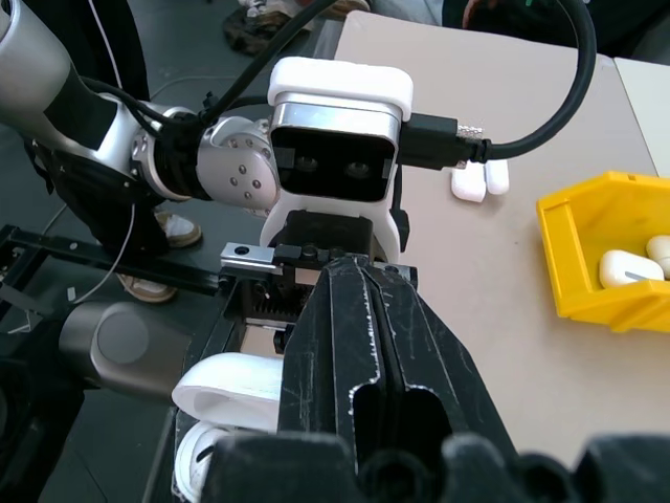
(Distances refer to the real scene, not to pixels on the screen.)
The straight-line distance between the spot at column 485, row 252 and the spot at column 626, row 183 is 12.1 centimeters.
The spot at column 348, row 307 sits 7.2 centimeters from the camera.
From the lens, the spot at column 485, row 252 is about 37.6 centimeters away.
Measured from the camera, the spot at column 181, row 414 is 10.3 centimeters away.
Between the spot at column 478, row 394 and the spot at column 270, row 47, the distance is 18.1 centimeters.
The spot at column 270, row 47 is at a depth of 19.1 centimeters.
